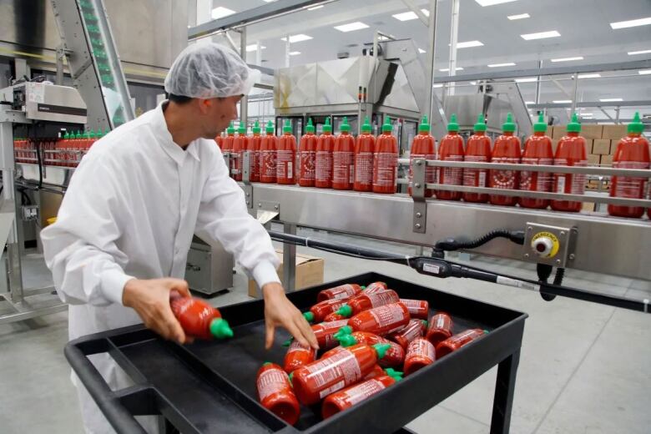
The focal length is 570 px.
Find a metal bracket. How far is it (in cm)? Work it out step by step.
Location: (419, 195)
Opposite edges: (418, 158), (420, 233)
Apparent size = sqrt((420 - 418)^2 + (233 - 158)^2) = 75 px
Physical size ≈ 21.8 cm
Depth = focal length * physical size / apparent size = 570 * 21.8 / 75 = 165.7 cm
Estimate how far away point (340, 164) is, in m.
1.94
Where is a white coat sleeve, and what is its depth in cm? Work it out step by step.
Location: (89, 238)
Opposite edges: (84, 303), (94, 158)
Apparent size = sqrt((94 - 84)^2 + (303 - 158)^2) = 145 px
Physical size ≈ 35.9 cm
Depth = focal length * physical size / apparent size = 570 * 35.9 / 145 = 141.1 cm
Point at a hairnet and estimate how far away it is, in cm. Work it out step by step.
Location: (209, 73)
Opposite edges: (168, 73), (259, 73)
Apparent size = 259 - 168 = 91 px
Physical size ≈ 25.3 cm
Depth = focal length * physical size / apparent size = 570 * 25.3 / 91 = 158.5 cm
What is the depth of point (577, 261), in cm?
144.2
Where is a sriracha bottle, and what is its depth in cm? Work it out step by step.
Location: (630, 160)
Opposite edges: (625, 216), (637, 112)
Apparent size = sqrt((637 - 625)^2 + (216 - 112)^2) = 105 px
Physical size ≈ 26.4 cm
Depth = focal length * physical size / apparent size = 570 * 26.4 / 105 = 143.3 cm
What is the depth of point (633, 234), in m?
1.36
